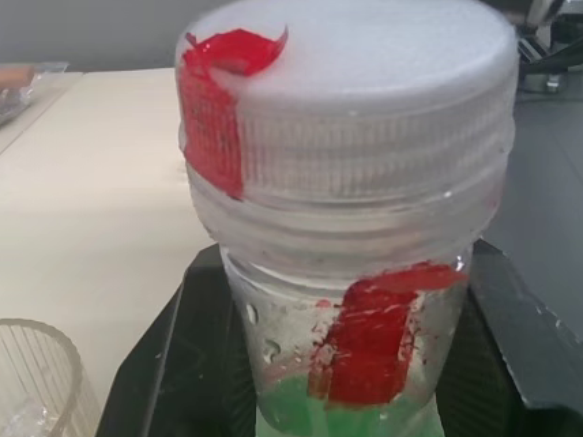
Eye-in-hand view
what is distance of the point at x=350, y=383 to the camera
0.064 metres
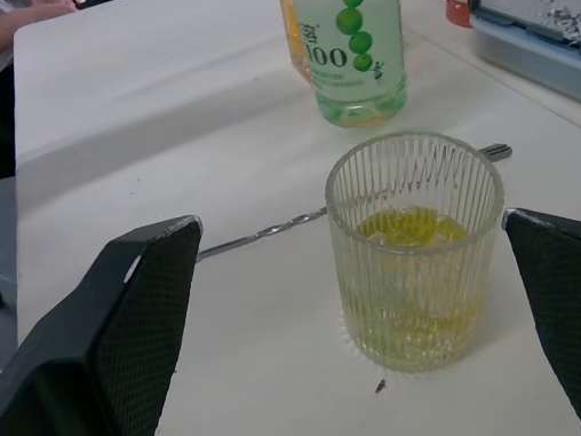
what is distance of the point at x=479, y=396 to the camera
0.201 metres
